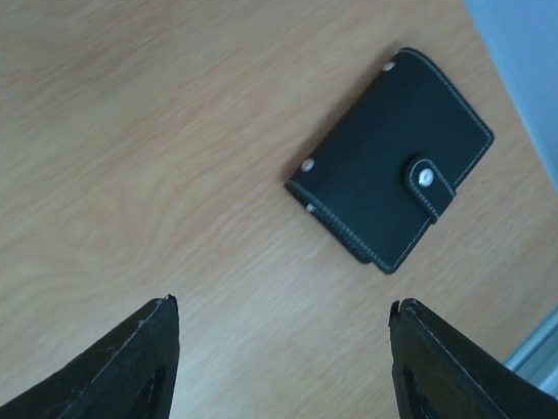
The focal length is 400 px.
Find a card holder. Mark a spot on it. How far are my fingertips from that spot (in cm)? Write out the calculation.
Where the fingertips would meet: pixel (284, 321), depth ~ 9.5 cm
Card holder: pixel (385, 173), depth ~ 21.5 cm
Forward = object depth - fingertip depth = 21.5 - 9.5 = 12.0 cm
Right of the fingertips ~ 5.5 cm
Down from the fingertips ~ -3.6 cm
Straight-line distance = sqrt(forward**2 + right**2 + down**2) = sqrt(12.0**2 + 5.5**2 + (-3.6)**2) = 13.7 cm
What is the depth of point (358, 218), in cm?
21.1
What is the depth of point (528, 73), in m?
0.272
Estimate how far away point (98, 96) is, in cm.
18.9
